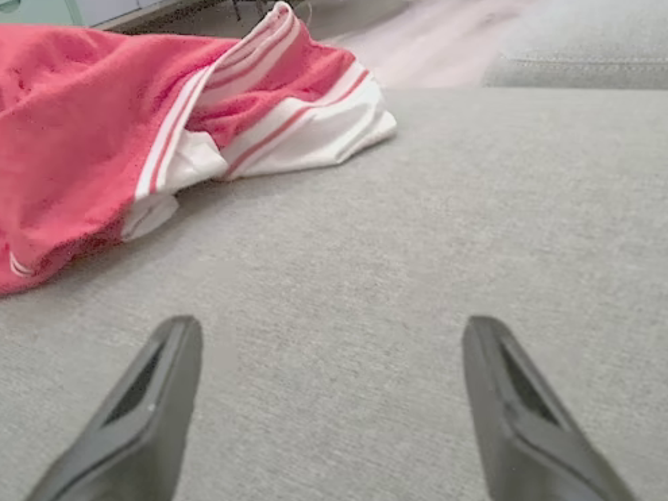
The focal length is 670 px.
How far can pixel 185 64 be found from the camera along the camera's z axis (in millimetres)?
381

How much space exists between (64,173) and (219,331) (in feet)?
0.398

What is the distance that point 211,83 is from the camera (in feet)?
1.218

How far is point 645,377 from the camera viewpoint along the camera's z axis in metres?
0.199

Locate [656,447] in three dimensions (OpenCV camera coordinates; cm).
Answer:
(8.7, 5.3, 17.8)

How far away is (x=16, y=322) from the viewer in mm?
307

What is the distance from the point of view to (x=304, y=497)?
0.635 ft

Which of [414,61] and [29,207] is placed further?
[414,61]

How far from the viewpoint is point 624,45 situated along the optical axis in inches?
23.64

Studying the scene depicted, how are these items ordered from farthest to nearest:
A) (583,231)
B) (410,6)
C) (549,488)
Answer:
(410,6)
(583,231)
(549,488)

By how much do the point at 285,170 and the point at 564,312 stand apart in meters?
0.196

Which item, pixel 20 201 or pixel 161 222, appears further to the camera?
pixel 161 222

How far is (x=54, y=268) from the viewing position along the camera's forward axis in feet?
1.073

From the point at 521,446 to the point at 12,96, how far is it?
310 mm

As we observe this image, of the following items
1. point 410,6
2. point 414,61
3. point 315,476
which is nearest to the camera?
point 315,476

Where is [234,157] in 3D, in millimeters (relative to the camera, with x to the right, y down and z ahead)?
(-56, -52, 373)

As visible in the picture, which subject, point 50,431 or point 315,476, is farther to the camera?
point 50,431

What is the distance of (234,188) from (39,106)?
10.9 cm

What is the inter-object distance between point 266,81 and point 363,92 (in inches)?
2.35

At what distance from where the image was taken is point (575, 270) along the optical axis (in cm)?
24.8

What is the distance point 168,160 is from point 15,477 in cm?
17.0

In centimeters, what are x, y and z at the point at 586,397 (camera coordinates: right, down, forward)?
(7.5, 4.4, 19.7)

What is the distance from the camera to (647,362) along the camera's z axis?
203 mm
